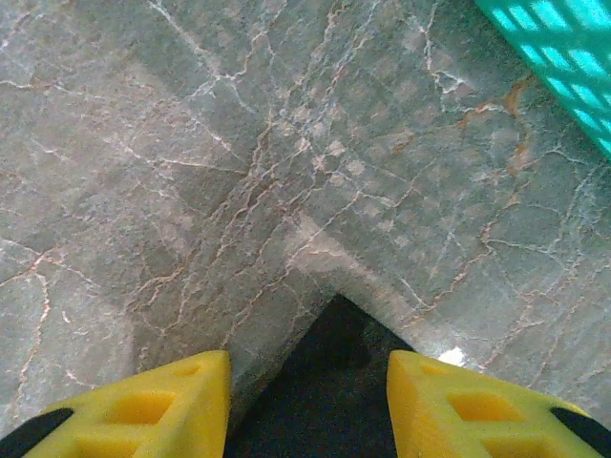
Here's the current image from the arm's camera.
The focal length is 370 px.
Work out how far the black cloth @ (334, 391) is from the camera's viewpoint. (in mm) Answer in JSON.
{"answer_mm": 99}
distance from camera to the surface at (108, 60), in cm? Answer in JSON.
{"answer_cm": 8.3}
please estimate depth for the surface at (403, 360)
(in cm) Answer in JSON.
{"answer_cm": 8.2}
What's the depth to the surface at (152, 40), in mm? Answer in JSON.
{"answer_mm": 85}
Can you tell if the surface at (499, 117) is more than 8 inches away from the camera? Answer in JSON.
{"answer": false}
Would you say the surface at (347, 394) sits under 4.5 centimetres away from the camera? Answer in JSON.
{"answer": false}
